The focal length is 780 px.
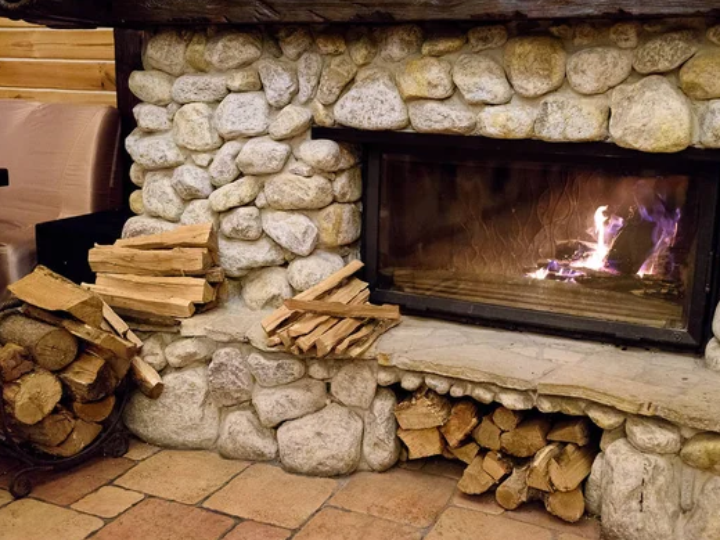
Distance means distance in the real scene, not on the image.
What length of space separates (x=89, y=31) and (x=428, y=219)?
2.42 meters

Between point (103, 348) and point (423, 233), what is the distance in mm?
1144

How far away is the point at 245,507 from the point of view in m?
2.29

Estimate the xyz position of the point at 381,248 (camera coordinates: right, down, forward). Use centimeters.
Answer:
(8, -8, 276)

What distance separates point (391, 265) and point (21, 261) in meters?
1.63

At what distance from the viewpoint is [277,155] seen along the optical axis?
8.54ft

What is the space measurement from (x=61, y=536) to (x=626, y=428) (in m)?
1.57

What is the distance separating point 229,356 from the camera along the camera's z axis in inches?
100

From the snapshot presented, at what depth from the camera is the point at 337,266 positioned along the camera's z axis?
8.91 feet

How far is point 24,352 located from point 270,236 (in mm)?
855

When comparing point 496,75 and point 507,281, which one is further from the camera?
point 507,281

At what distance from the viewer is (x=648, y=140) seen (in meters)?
2.14

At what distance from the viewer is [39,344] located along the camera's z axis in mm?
2307

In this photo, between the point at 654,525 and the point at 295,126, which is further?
the point at 295,126

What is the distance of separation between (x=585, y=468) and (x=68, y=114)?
9.44 feet

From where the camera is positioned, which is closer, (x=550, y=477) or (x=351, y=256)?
(x=550, y=477)

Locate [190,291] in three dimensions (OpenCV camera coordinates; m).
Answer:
(-0.57, 0.07, 2.60)

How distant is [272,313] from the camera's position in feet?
8.55

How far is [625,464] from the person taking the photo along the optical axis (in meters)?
2.07

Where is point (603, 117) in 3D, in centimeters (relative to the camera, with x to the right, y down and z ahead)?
(70, -44, 221)

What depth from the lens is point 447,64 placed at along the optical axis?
2.35 m
